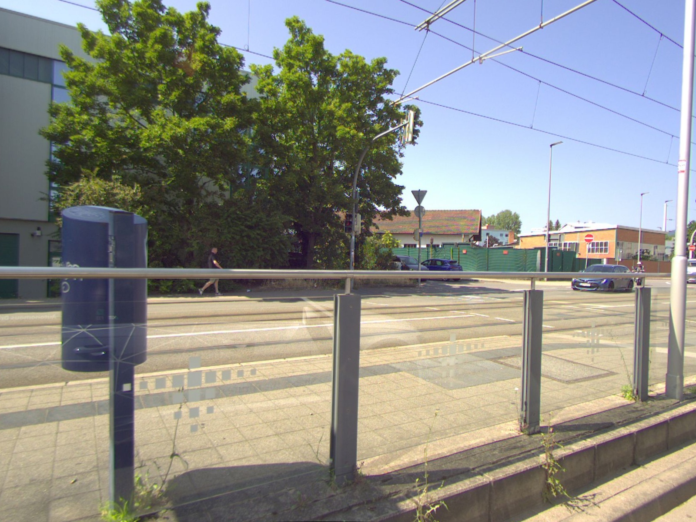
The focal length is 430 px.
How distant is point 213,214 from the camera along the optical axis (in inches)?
627

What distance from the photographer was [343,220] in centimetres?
1849

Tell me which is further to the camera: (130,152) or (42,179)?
(42,179)

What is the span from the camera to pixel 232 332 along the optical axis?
6.61 meters

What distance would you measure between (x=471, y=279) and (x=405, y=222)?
84.7 ft

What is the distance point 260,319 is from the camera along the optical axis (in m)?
8.05

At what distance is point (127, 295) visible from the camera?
6.06 ft

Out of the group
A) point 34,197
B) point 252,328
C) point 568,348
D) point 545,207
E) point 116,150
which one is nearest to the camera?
point 568,348

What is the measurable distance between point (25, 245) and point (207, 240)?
7.81 meters

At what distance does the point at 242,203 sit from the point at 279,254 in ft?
8.49

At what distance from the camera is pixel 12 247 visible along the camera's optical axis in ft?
57.7

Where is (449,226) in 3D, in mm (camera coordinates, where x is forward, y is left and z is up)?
(48959, -11351, 3692)

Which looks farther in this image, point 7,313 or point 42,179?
point 42,179

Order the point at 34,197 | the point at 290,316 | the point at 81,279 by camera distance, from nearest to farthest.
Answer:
1. the point at 81,279
2. the point at 290,316
3. the point at 34,197

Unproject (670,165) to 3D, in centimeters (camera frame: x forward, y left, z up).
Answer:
(384, -277, 79)

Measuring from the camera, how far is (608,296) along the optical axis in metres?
15.7

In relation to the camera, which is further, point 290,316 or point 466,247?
point 466,247

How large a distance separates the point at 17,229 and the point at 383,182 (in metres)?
16.8

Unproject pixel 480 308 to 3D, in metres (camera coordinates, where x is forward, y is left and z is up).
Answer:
(10.75, -3.24, -1.13)

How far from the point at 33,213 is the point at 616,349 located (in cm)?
2098

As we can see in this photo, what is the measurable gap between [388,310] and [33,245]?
1666 centimetres

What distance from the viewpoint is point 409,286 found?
2003cm

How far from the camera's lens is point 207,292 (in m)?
14.9
